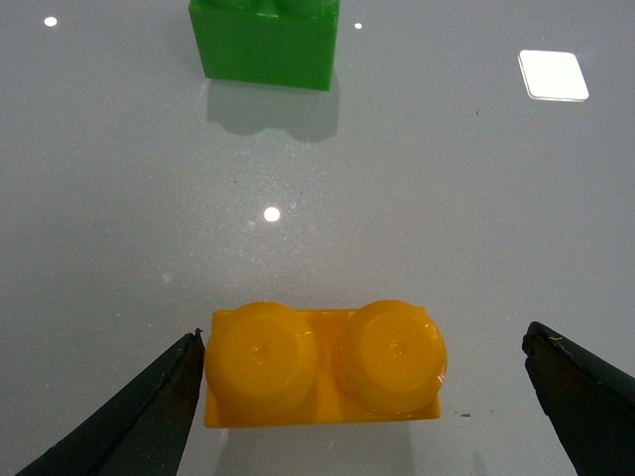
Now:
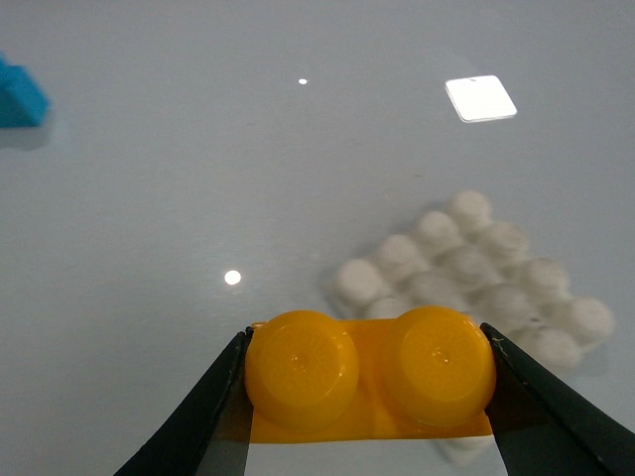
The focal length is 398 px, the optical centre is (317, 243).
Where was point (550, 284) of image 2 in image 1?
out of view
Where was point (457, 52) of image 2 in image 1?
out of view
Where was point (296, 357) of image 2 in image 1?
moved
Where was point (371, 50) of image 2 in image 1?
out of view
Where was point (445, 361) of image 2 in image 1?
moved
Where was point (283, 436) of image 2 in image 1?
on the gripper
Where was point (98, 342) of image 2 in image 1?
[531, 207]
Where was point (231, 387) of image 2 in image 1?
on the gripper
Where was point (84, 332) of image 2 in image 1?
[507, 191]
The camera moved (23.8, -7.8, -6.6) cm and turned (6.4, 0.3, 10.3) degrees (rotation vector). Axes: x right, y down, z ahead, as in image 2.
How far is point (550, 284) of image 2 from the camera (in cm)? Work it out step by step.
In image 1: out of view, so can't triangulate
Depth by eye ≈ 24.4 cm
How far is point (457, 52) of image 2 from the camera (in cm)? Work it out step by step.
In image 1: out of view, so can't triangulate
Depth by eye ≈ 41.1 cm
